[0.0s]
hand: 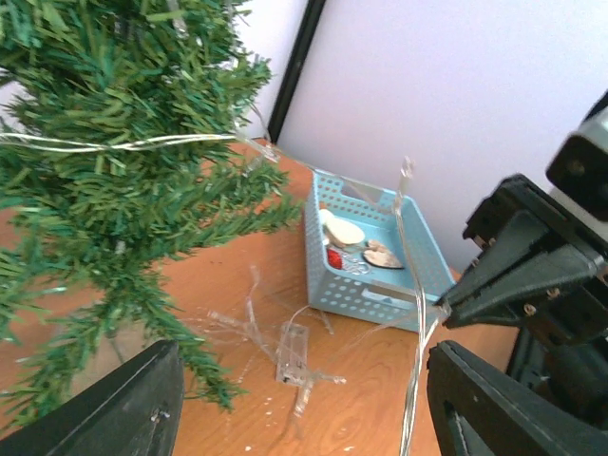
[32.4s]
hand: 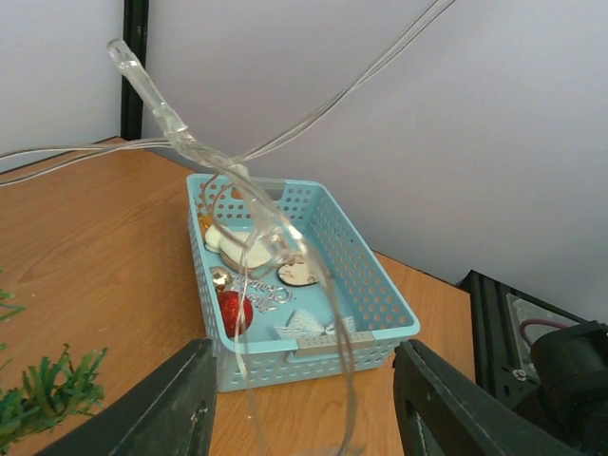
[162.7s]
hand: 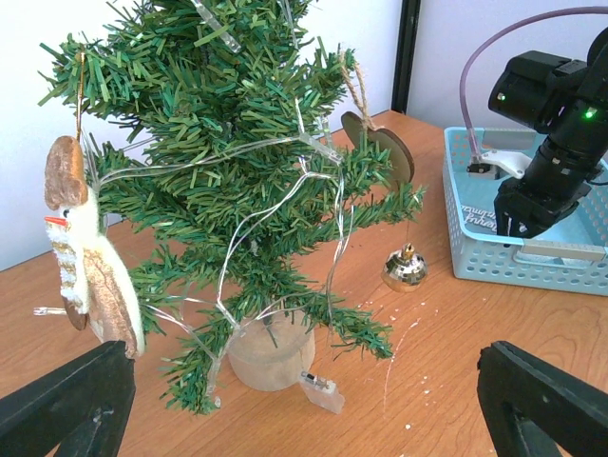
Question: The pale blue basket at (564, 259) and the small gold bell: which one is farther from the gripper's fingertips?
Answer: The pale blue basket.

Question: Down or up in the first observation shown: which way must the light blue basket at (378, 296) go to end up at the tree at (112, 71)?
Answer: Up.

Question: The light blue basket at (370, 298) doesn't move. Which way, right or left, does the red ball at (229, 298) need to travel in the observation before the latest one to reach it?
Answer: Right.

